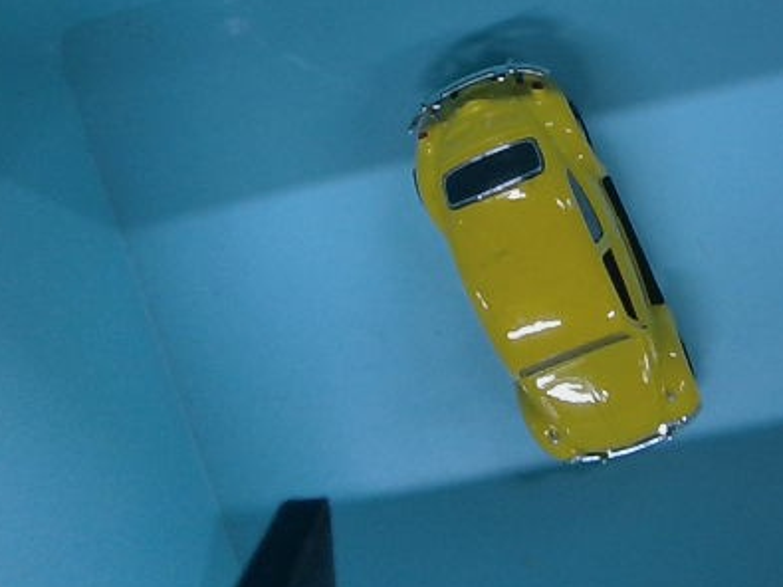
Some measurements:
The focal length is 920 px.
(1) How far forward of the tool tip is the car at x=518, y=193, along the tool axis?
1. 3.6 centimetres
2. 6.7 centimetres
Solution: 2
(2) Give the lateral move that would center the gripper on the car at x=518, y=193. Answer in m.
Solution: left 0.015 metres
